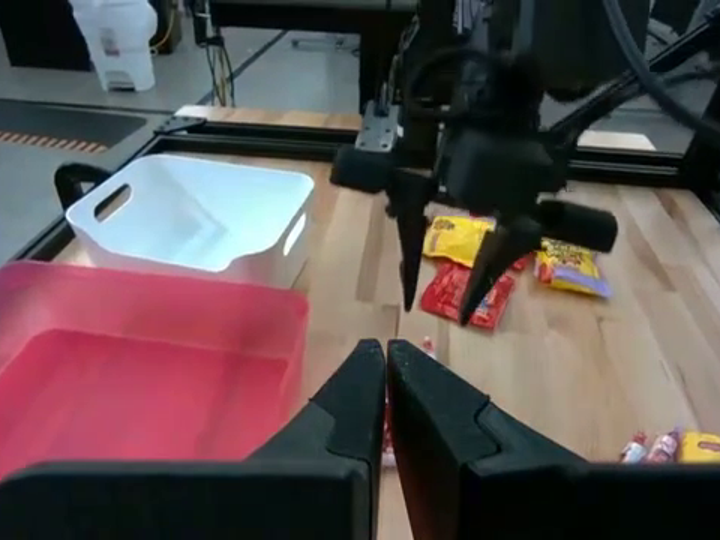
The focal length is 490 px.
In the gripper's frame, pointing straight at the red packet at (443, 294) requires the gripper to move down.
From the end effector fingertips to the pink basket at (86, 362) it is 36 cm.
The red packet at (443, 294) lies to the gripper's right.
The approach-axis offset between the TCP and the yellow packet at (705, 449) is 17 cm.
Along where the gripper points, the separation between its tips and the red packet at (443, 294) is 33 cm.
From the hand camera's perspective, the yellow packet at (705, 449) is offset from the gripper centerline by 16 cm down.
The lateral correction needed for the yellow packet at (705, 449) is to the right.
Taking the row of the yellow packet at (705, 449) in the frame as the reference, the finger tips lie above it.
